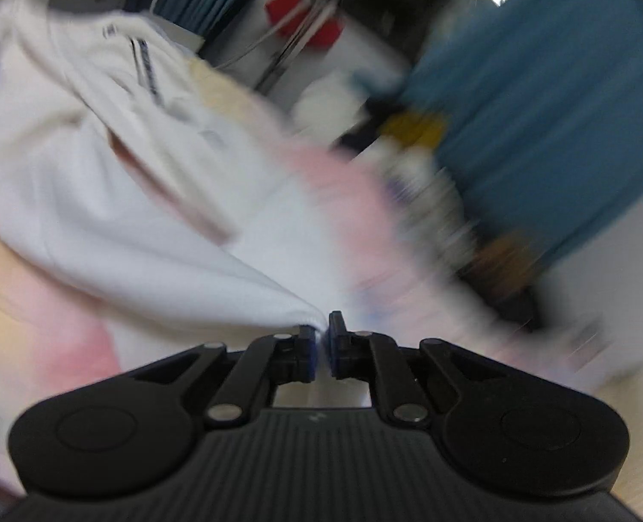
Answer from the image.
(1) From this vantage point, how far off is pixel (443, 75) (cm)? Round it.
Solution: About 128 centimetres.
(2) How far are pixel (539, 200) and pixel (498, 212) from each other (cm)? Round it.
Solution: About 27 centimetres.
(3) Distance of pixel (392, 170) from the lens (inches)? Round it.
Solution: About 49 inches.
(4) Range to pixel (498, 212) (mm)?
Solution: About 1602 millimetres.
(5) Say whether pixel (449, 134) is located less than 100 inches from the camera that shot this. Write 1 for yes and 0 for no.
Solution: 1
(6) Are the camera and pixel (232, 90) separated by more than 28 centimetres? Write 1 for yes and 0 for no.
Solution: 1
